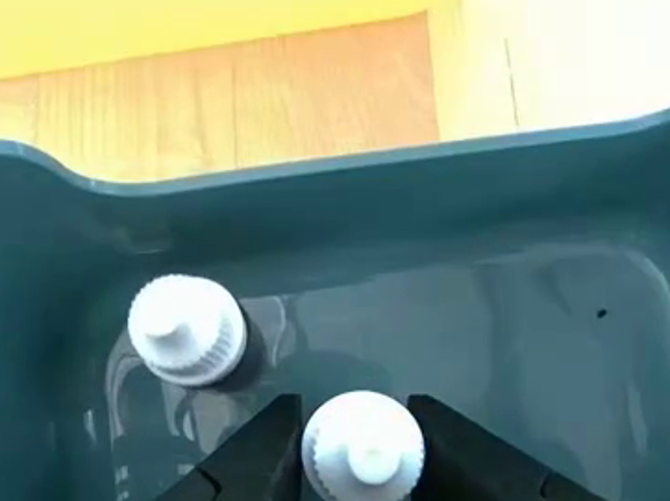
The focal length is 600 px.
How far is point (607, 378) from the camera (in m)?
0.13
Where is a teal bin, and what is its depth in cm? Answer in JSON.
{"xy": [606, 281], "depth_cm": 13.0}
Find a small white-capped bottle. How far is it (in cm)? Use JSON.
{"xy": [186, 322], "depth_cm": 8.6}
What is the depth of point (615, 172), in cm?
10.8
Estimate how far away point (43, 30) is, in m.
0.12
